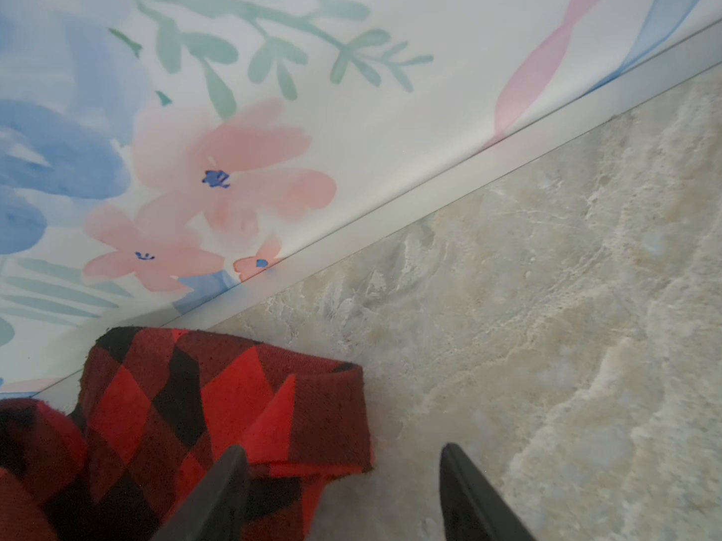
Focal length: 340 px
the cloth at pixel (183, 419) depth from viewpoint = 0.16 m.
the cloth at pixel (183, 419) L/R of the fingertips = Left.
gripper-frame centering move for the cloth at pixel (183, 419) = Left 0.07 m and down 0.04 m.
